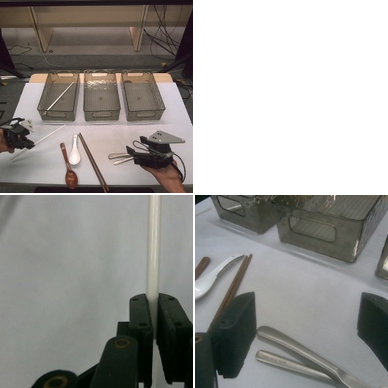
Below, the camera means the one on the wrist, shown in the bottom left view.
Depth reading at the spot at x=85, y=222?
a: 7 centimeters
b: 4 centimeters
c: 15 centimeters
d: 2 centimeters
c
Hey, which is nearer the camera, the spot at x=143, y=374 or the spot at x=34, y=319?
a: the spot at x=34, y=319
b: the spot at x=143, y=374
b
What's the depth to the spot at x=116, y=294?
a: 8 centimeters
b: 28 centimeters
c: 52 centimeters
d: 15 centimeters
d
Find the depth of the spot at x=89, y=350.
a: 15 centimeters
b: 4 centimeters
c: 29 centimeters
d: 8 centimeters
a
